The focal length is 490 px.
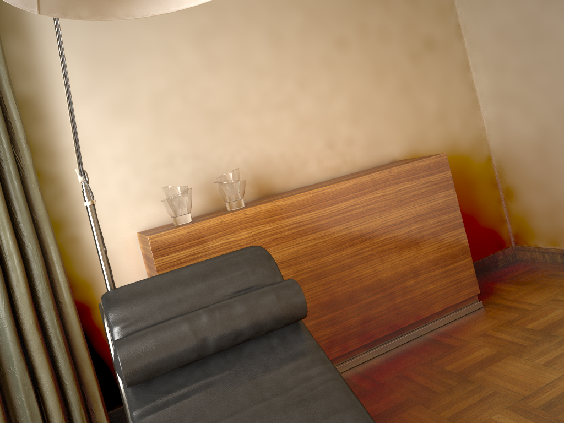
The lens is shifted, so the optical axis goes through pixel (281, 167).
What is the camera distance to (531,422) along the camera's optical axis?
1.66 metres

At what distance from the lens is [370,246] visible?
8.14 ft

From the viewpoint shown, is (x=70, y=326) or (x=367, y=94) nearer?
(x=70, y=326)

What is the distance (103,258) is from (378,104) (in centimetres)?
199

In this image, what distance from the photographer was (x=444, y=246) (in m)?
2.66

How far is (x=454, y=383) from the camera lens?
203 cm

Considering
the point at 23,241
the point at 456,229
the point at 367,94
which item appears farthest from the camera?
the point at 367,94

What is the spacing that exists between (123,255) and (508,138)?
2.56 meters

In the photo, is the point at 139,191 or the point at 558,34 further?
the point at 558,34

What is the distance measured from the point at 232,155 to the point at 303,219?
60 centimetres

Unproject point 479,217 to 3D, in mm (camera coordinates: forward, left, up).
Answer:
(3349, -1359, -345)

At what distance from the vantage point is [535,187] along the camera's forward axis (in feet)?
10.5

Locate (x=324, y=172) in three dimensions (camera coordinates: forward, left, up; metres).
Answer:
(2.91, -0.25, -0.03)

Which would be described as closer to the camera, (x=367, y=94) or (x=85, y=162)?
(x=85, y=162)

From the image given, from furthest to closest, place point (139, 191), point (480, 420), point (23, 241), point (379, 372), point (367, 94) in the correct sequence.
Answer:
point (367, 94), point (139, 191), point (379, 372), point (23, 241), point (480, 420)

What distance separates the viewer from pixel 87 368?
6.87ft

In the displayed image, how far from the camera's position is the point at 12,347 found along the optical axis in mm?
1839

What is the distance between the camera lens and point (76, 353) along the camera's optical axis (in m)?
2.08

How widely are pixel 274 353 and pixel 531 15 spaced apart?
2.59 m

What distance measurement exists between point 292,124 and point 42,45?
4.48 ft

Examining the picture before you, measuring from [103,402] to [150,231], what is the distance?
2.50 feet

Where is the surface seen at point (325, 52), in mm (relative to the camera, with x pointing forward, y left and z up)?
(2985, -269, 710)

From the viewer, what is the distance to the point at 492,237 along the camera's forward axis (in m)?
3.38
